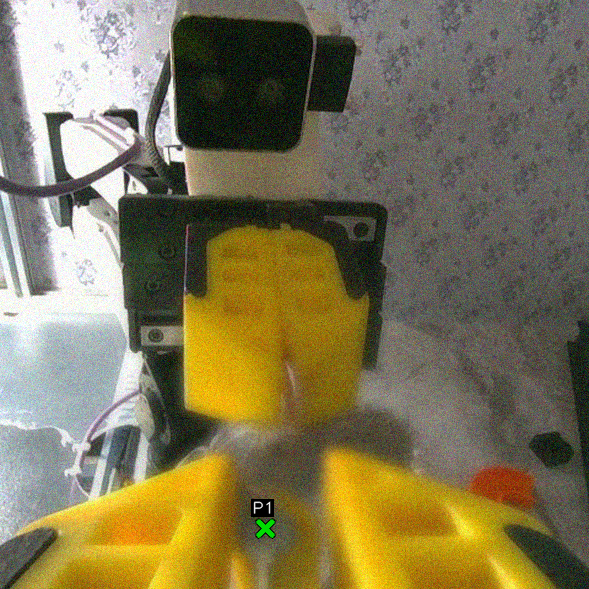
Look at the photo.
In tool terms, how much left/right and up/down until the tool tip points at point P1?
Left 3 millimetres, down 18 millimetres
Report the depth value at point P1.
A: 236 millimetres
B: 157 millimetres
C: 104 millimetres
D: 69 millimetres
C
